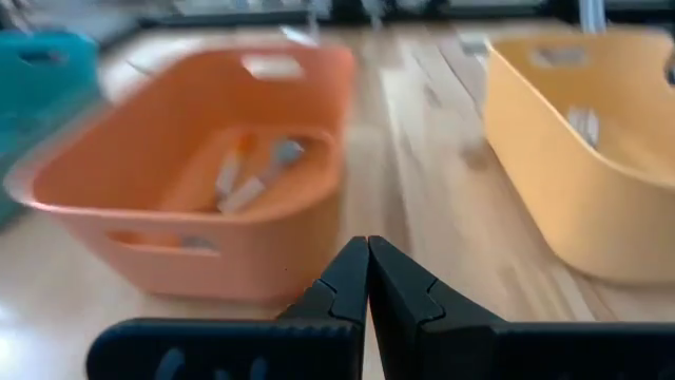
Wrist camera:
Q1. Has point (x=217, y=277) got more than 27 centimetres of space between it and the camera? Answer in JSON.
A1. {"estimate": false}

Q2. Is point (x=17, y=304) or point (x=248, y=361) the nearer one? Answer in JSON.
A2. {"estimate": "point (x=248, y=361)"}

Q3. I want to know how far point (x=312, y=134) is from the camera. [cm] Answer in JSON.
A3. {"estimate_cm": 31.3}

